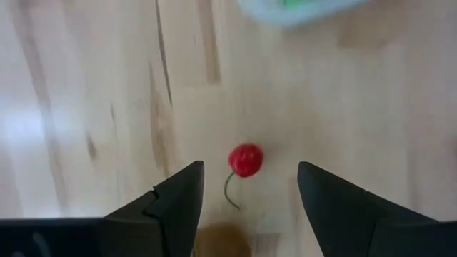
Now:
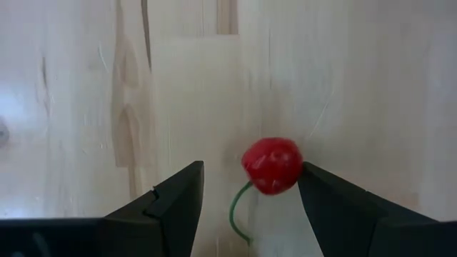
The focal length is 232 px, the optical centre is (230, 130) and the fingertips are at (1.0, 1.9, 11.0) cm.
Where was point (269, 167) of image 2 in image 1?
[243, 162]
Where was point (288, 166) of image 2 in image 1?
[254, 162]
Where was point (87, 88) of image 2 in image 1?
[137, 120]
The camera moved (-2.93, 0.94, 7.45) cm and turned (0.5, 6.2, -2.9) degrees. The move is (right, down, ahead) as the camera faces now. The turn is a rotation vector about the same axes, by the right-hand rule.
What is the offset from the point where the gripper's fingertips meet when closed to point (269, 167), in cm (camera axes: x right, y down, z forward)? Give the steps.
Match in image 1: (243, 162)
Lens distortion: small
Without the rotation = (243, 162) rotated by (-0.5, -6.2, 2.9) degrees = (216, 164)
Disparity in x = 216 - 269 = -53 px
Pixels from centre = 216 - 230 = -14 px
Depth = (focal length × move right - pixels from centre × move ahead) / disparity = (232 × (-2.93) - (-14) × 7.45) / (-53) = (-679.76 - (-104.3)) / (-53) = -575.46 / (-53) = 10.9 cm
Right of the camera = (x - centre x) × depth / focal length = (269 - 230) × 10.9 / 232 = 1.8 cm
Down from the camera = (y - centre y) × depth / focal length = (167 - 130) × 10.9 / 232 = 1.7 cm
Offset = (right, down, depth) - fingertips = (1.8, 1.7, 10.9) - (1.0, 1.9, 11.0) = (0.8, -0.2, -0.1) cm
Is that point where the fingertips would close? yes
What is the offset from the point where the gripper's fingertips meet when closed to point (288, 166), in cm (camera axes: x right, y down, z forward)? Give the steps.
Match in image 1: (254, 162)
Lens distortion: small
Without the rotation = (254, 162) rotated by (-0.5, -6.2, 2.9) degrees = (227, 164)
Disparity in x = 227 - 288 = -61 px
Pixels from centre = 227 - 230 = -3 px
Depth = (focal length × move right - pixels from centre × move ahead) / disparity = (232 × (-2.93) - (-3) × 7.45) / (-61) = (-679.76 - (-22.35)) / (-61) = -657.41 / (-61) = 10.8 cm
Right of the camera = (x - centre x) × depth / focal length = (288 - 230) × 10.8 / 232 = 2.7 cm
Down from the camera = (y - centre y) × depth / focal length = (166 - 130) × 10.8 / 232 = 1.7 cm
Offset = (right, down, depth) - fingertips = (2.7, 1.7, 10.8) - (1.0, 1.9, 11.0) = (1.7, -0.2, -0.2) cm
Is that point where the fingertips would close? yes
